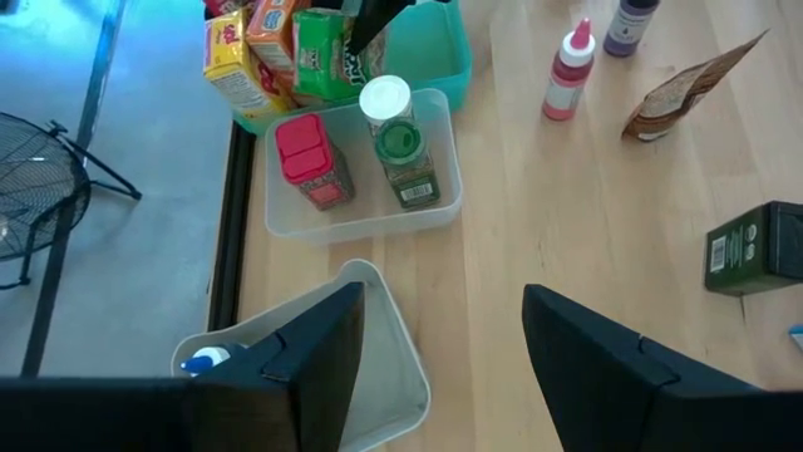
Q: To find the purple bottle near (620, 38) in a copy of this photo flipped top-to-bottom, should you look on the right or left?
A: right
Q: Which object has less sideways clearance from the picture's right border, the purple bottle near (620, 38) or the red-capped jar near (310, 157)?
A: the purple bottle
